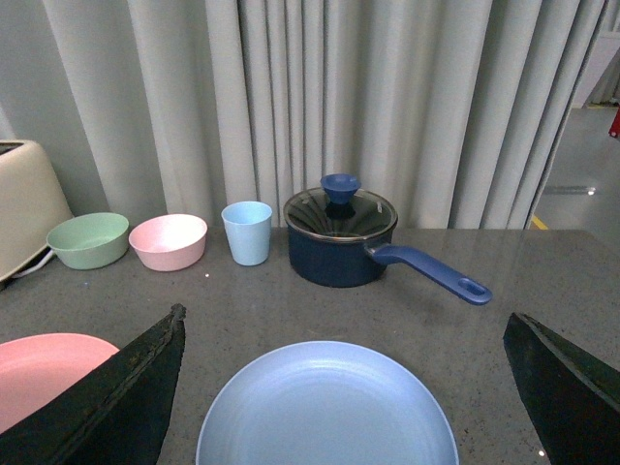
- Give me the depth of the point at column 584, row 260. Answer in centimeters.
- 63.0 cm.
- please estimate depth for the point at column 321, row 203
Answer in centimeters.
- 59.5 cm.
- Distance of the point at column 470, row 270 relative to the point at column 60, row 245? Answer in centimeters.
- 64.8 cm.
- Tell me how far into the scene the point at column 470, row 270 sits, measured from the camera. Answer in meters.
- 0.604 m.
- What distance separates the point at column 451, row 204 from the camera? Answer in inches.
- 28.3 in.
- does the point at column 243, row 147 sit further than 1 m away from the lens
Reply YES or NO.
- NO.
